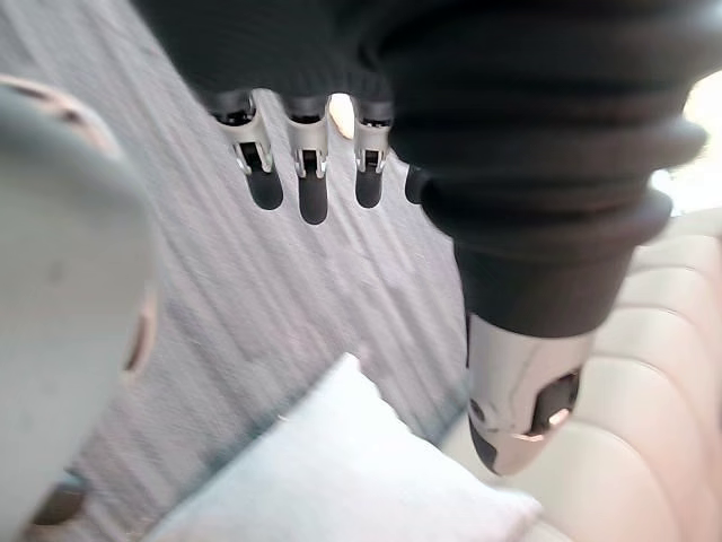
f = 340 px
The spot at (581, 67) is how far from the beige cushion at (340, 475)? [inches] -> 20.9 inches.
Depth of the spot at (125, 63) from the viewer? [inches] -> 21.1 inches.
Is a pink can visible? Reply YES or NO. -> NO.
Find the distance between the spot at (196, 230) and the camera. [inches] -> 22.3 inches.
